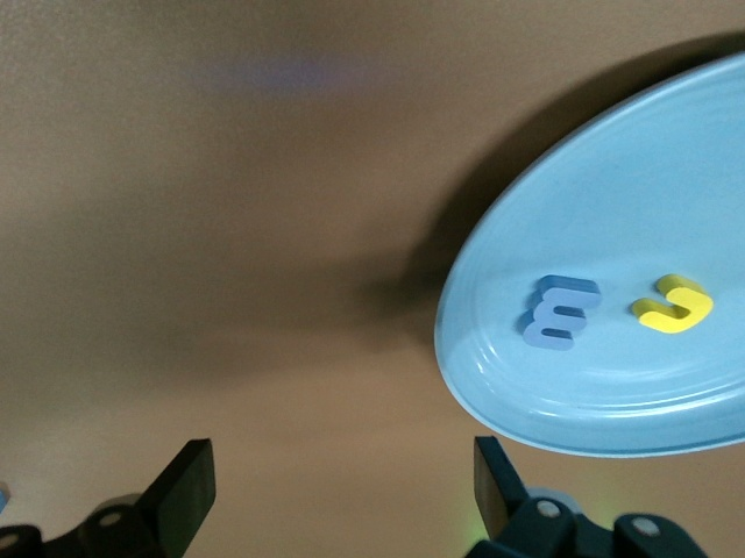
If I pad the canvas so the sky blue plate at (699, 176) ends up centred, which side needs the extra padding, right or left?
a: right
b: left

a

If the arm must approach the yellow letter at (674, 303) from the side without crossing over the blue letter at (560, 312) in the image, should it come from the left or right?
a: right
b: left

a

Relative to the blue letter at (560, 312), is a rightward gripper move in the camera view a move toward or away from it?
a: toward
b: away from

a

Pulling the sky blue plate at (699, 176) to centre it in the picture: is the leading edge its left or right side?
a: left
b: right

a

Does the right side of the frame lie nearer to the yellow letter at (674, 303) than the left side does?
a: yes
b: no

a

